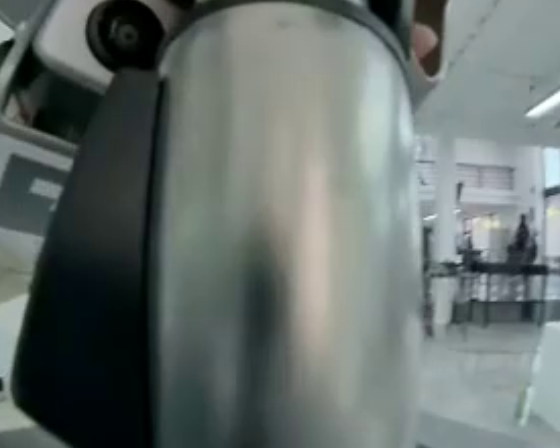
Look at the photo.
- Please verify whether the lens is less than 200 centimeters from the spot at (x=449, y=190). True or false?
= false
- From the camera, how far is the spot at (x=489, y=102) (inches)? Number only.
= 135.4
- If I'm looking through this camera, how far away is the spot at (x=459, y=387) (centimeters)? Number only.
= 191.8
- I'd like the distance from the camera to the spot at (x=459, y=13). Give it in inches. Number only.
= 81.7
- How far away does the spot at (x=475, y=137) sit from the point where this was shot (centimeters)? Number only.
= 385.1
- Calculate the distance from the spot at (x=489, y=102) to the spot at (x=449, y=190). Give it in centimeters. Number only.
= 128.8
